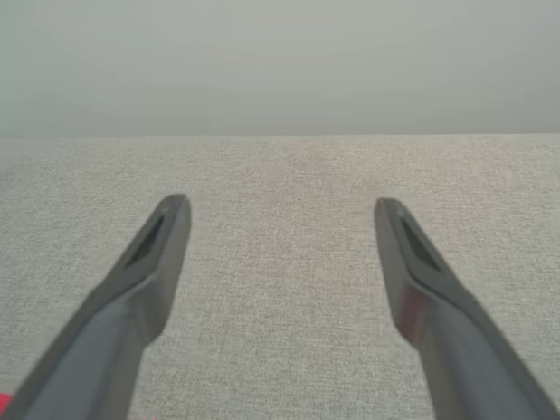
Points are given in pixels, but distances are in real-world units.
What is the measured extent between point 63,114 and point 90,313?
0.790m

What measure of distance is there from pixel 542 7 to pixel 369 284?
0.440 metres

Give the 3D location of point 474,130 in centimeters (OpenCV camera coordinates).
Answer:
(27.7, -11.3, 63.3)

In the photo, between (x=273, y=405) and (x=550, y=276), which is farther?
(x=550, y=276)

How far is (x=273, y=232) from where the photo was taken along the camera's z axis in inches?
13.36

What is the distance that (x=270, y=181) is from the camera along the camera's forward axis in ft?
1.294

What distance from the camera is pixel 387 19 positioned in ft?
1.800

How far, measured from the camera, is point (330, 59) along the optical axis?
1.964 ft

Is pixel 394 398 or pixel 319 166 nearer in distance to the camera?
pixel 394 398

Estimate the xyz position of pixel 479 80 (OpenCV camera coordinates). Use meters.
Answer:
(0.266, -0.173, 0.582)

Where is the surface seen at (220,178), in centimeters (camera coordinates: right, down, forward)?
(-5.4, -2.9, 40.2)

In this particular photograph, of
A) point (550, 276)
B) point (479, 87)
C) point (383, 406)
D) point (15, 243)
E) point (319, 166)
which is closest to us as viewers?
point (383, 406)

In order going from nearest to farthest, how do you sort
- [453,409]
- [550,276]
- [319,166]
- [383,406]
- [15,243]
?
[453,409] < [383,406] < [550,276] < [15,243] < [319,166]

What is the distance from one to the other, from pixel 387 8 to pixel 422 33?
2.21 inches

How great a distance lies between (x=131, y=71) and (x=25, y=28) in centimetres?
18.0

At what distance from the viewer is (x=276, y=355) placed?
26.3 cm

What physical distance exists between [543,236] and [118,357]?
12.80 inches

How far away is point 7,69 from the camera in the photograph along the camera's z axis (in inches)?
28.17

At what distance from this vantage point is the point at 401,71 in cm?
59.3

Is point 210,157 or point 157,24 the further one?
point 157,24

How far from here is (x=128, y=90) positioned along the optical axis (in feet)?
2.285

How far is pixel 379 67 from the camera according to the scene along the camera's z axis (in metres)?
0.595

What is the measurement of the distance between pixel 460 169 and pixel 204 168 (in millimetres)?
231
